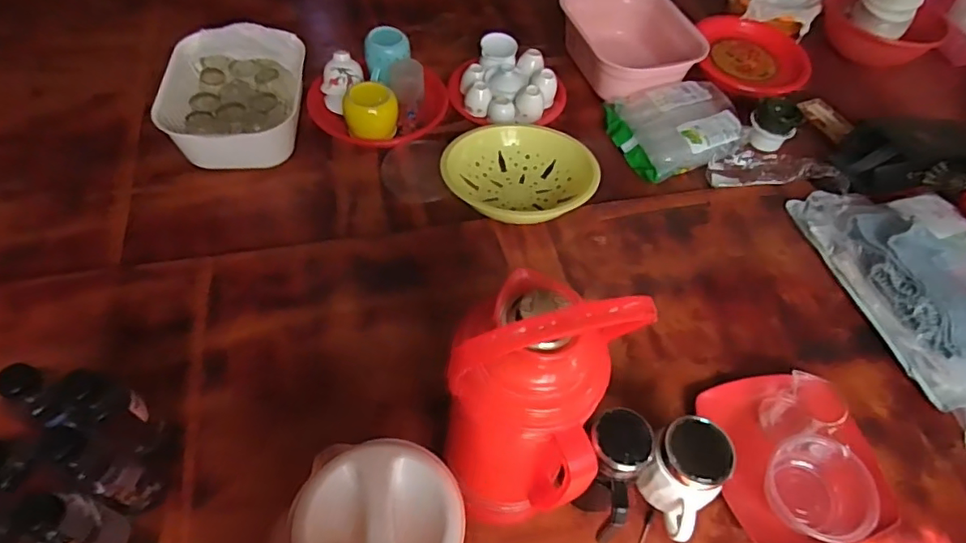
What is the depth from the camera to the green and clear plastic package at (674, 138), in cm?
103.8
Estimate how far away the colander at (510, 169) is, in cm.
94.3
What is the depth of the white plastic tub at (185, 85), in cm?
98.1
